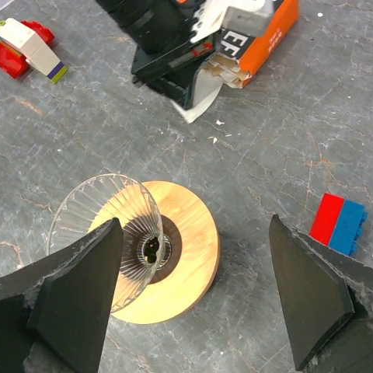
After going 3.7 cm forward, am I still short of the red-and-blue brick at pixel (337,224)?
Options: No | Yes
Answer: Yes
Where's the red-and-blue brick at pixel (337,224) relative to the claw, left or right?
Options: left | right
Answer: right
